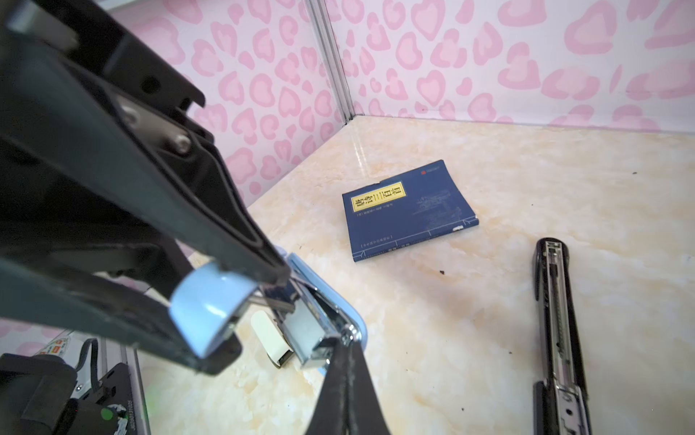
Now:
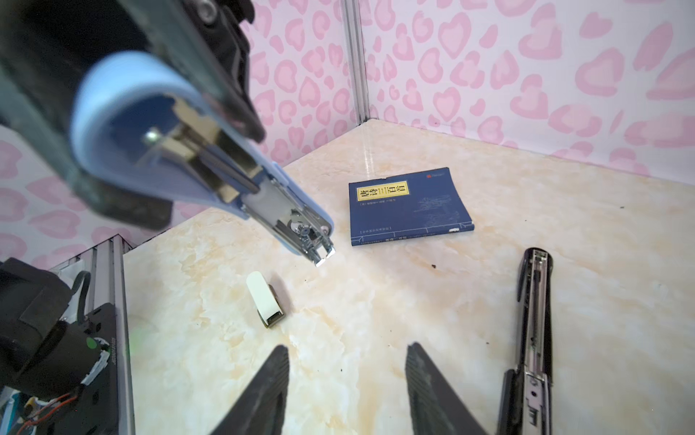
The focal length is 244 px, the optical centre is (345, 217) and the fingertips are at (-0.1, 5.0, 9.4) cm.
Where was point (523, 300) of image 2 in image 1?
[542, 299]
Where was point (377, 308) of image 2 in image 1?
[389, 329]
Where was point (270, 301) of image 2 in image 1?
[278, 340]
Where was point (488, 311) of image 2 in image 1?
[506, 316]
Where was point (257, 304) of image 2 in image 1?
[265, 346]
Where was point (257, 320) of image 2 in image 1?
[268, 361]
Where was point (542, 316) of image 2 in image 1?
[565, 315]
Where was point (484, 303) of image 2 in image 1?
[500, 307]
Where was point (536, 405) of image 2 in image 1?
[573, 426]
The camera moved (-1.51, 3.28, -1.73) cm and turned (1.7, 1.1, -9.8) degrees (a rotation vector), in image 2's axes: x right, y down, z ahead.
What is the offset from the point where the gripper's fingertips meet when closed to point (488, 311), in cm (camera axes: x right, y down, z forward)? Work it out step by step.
Match in image 1: (506, 316)
Lens distortion: small
Corrected for the turn = (506, 316) rotated by (-1.7, -1.1, 9.8) degrees = (482, 349)
Shift in y = 349 - 311 = 38 px
Pixels from centre = 349 - 217 = 132 px
Depth = (focal length × move down - pixels from centre × move ahead) / shift = (244 × 3.28 - 132 × (-1.73)) / 38 = (800.32 - (-228.36)) / 38 = 1028.68 / 38 = 27.1 cm
Right of the camera ≈ 15.9 cm
Down from the camera ≈ 9.8 cm
Offset = (right, down, depth) - fingertips = (15.9, 9.8, 27.1) - (-0.1, 5.0, 9.4) = (16.0, 4.8, 17.7) cm
Between the fingers? no
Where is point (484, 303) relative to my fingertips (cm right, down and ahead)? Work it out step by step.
Match in image 1: (500, 307)
Lens distortion: small
Corrected for the turn = (500, 307) rotated by (-1.7, -1.1, 9.8) degrees = (477, 339)
Shift in y = 339 - 303 = 36 px
Pixels from centre = 339 - 217 = 122 px
Depth = (focal length × move down - pixels from centre × move ahead) / shift = (244 × 3.28 - 122 × (-1.73)) / 36 = (800.32 - (-211.06)) / 36 = 1011.38 / 36 = 28.1 cm
Right of the camera ≈ 16.0 cm
Down from the camera ≈ 9.3 cm
Offset = (right, down, depth) - fingertips = (16.0, 9.3, 28.1) - (-0.1, 5.0, 9.4) = (16.1, 4.3, 18.7) cm
Between the fingers? no
